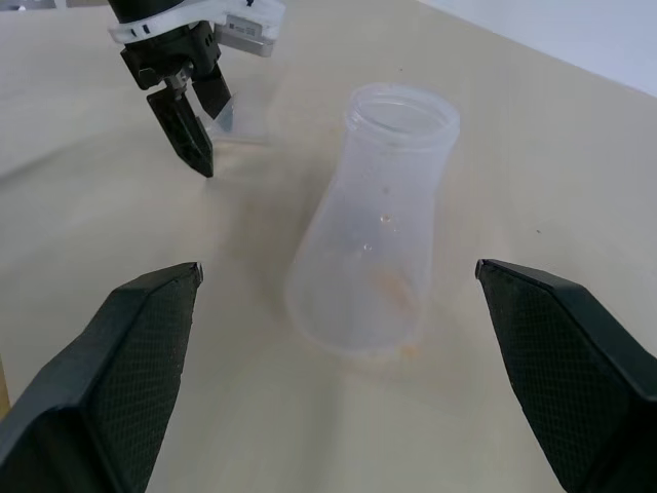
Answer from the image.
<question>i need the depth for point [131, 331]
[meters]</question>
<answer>0.064m</answer>
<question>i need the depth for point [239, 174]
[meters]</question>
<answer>0.311m</answer>
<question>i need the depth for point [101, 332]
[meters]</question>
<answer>0.063m</answer>
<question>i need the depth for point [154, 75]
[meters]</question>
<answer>0.242m</answer>
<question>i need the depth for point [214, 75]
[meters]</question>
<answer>0.295m</answer>
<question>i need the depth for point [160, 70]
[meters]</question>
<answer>0.242m</answer>
